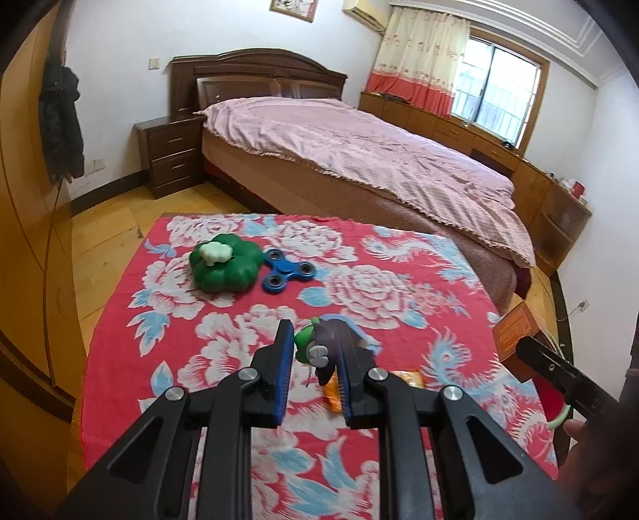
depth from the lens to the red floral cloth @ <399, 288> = 0.33 metres
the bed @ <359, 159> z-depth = 0.94 metres
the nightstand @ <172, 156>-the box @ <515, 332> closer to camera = The box
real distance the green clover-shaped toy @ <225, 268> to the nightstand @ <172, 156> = 1.51 metres
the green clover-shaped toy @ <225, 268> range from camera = 0.27 metres
